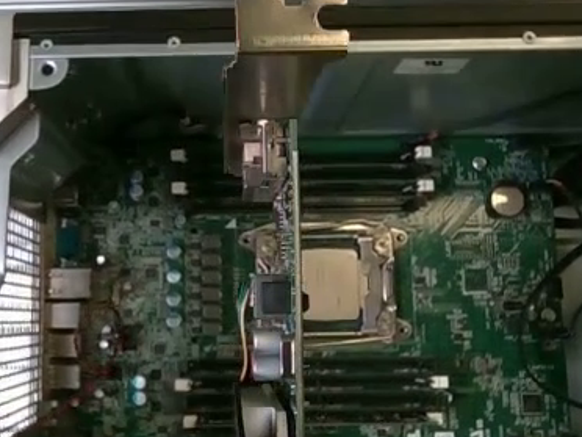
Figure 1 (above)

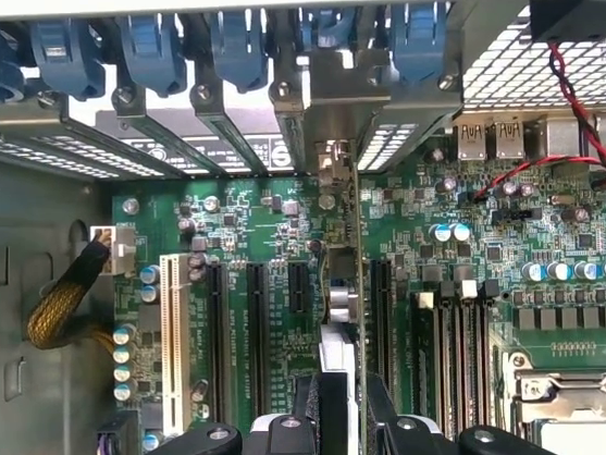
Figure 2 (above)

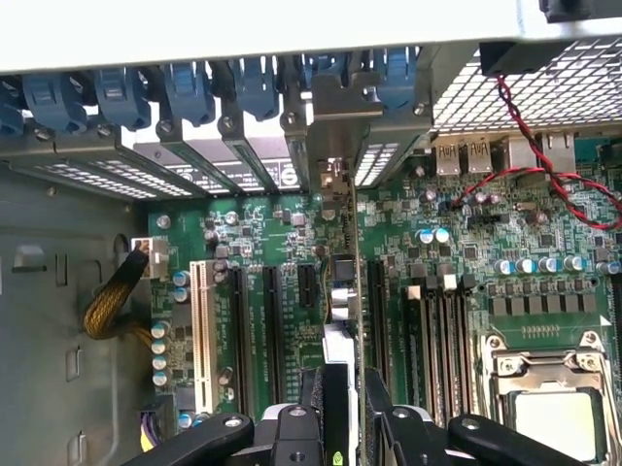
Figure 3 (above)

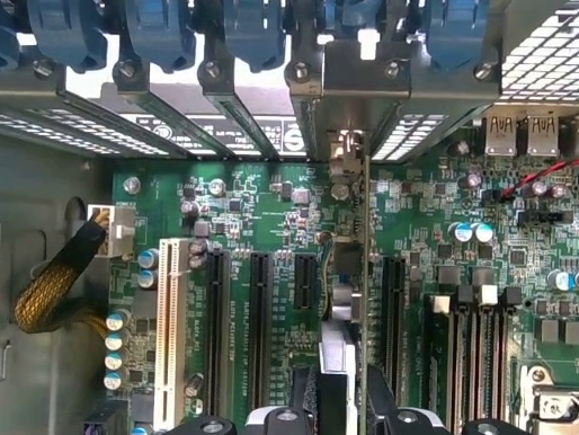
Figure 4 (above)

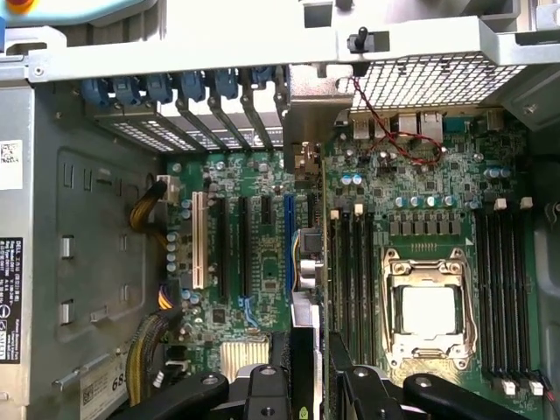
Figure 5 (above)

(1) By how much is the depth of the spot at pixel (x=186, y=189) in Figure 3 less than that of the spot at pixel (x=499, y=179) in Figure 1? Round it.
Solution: 20cm
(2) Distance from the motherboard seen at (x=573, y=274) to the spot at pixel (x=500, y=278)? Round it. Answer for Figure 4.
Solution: 3cm
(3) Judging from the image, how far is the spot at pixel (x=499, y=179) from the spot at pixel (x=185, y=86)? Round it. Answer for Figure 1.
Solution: 22cm
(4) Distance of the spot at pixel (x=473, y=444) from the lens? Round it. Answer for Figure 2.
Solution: 10cm
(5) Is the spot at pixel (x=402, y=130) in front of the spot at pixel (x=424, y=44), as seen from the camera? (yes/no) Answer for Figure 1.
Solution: no
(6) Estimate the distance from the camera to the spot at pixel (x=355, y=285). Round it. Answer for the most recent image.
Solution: 30cm
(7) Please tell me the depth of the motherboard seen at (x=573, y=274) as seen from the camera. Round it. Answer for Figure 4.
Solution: 20cm
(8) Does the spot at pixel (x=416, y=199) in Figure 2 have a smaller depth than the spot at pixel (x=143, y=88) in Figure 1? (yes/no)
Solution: yes
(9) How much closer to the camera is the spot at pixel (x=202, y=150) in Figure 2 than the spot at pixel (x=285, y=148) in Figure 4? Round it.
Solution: 3cm
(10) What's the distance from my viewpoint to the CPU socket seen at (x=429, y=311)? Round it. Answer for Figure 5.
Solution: 29cm
